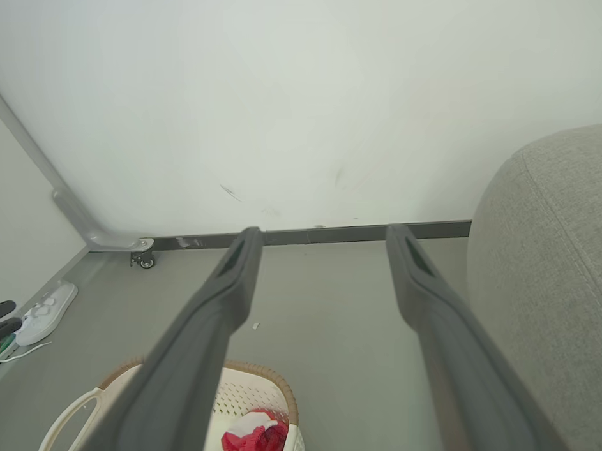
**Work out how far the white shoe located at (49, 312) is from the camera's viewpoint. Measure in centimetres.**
73.8

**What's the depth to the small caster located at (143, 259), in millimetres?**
820

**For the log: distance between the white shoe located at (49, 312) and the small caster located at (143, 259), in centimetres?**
23.4

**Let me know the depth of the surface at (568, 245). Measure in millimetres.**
216

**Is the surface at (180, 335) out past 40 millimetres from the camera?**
Yep

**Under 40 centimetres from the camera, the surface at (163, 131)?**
Nope

